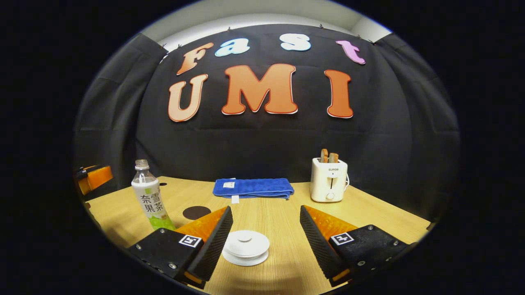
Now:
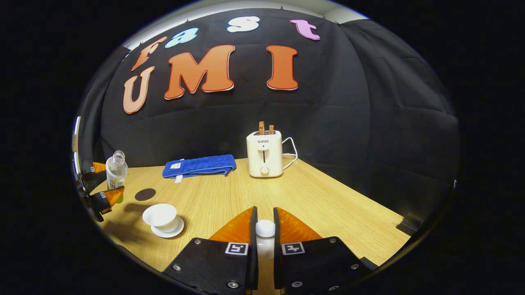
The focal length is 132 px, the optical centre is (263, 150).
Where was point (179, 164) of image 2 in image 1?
[232, 184]
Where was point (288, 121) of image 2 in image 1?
[343, 149]
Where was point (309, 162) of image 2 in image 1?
[359, 188]
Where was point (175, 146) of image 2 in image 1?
[226, 163]
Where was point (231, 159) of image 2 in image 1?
[287, 183]
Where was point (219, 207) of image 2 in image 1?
[295, 232]
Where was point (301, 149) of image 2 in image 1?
[351, 176]
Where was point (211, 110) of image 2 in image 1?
[273, 131]
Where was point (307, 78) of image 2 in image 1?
[358, 105]
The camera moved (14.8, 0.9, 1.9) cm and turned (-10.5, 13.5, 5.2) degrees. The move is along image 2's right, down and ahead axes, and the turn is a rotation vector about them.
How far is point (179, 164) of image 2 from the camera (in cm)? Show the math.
In image 1: (232, 184)
Lens distortion: too large to triangulate
Depth ≈ 59.1 cm
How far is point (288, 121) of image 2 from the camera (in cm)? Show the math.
In image 1: (343, 149)
Lens distortion: too large to triangulate
Depth ≈ 73.2 cm
